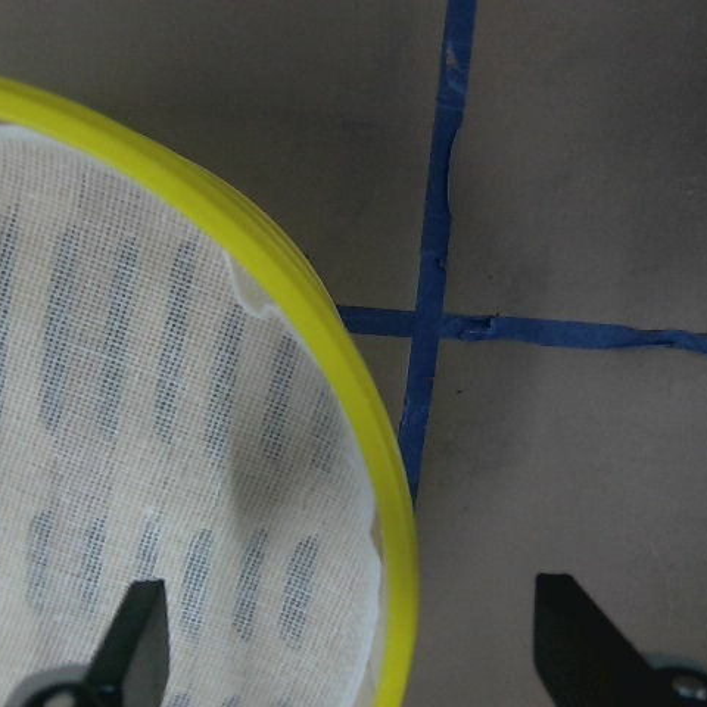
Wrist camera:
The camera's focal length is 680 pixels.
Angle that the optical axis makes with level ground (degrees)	77°
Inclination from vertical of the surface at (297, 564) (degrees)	79°
